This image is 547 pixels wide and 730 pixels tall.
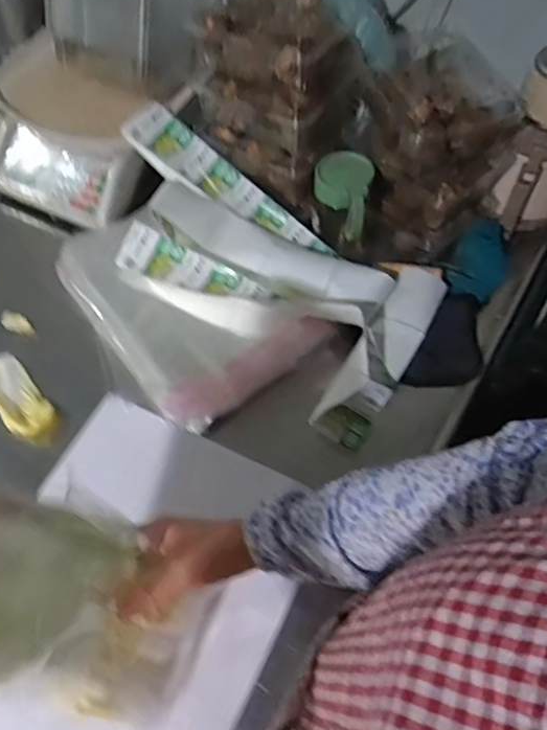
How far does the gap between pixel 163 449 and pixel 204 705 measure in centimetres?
25.8

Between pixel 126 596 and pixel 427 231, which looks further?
pixel 427 231

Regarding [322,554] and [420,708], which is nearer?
[420,708]

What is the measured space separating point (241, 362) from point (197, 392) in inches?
2.50

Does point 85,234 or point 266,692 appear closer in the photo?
point 266,692

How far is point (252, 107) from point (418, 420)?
1.464ft

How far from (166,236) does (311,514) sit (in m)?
0.42

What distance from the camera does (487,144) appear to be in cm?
75.1

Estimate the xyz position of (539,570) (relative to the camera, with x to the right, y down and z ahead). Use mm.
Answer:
(99, 78, 234)

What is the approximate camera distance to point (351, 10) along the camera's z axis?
0.71 meters

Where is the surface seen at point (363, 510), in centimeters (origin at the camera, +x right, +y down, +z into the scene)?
(6.5, 11.0, 44.8)

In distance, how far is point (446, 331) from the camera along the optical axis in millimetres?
721

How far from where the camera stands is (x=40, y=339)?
0.73m

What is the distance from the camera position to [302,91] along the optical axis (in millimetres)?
651

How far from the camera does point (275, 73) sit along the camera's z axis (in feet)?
2.14

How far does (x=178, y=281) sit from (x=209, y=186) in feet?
0.43

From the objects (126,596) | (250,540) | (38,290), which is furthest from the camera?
(38,290)

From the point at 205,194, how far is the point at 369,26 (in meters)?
0.27

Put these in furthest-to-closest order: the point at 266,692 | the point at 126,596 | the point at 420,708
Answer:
the point at 266,692 > the point at 126,596 > the point at 420,708

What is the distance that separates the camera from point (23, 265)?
31.43 inches

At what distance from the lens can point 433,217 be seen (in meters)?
0.74

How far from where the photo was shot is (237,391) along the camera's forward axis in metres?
0.67

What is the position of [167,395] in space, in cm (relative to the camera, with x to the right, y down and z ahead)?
(-12.1, 3.5, 64.9)
